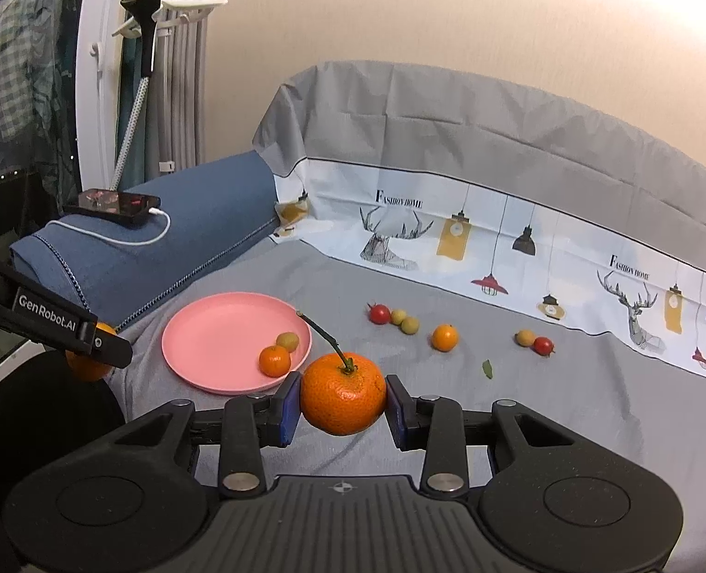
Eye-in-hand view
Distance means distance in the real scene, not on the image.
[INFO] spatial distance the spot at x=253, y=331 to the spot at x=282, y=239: 32.0cm.
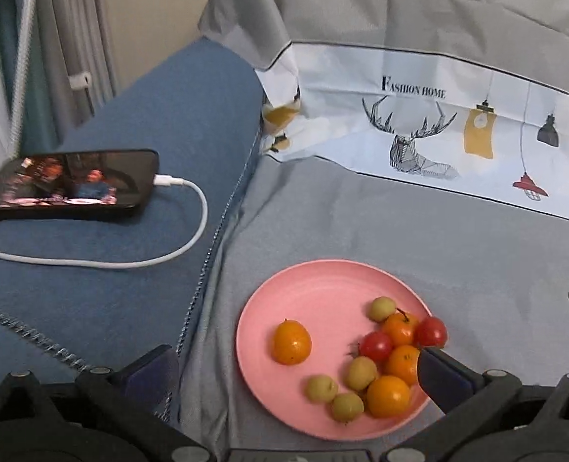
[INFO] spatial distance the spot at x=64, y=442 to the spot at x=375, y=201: 50.2cm.
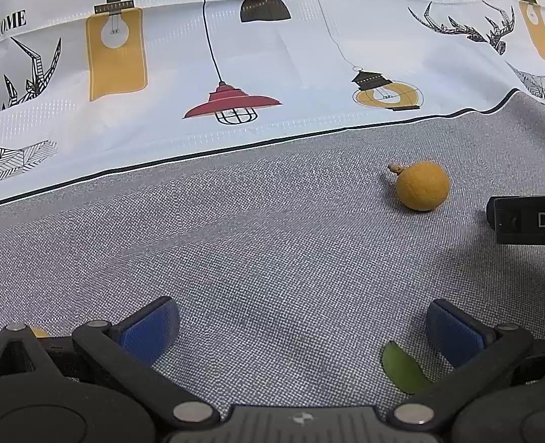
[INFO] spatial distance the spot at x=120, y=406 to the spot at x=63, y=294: 11.9cm.
